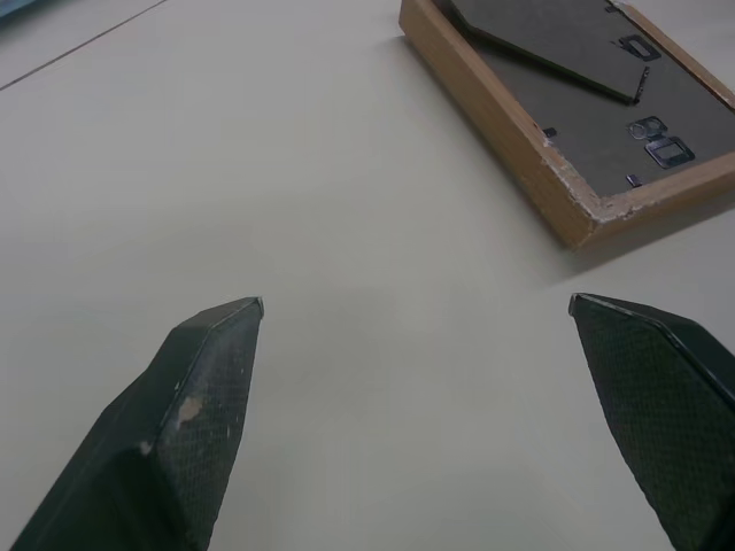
The depth at the spot at (578, 17) is 25.7 cm.
The depth at the spot at (535, 48) is 23.0 cm.
The depth at the spot at (698, 100) is 23.5 cm.
The depth at the spot at (569, 106) is 21.8 cm.
The depth at the spot at (214, 510) is 7.1 cm.
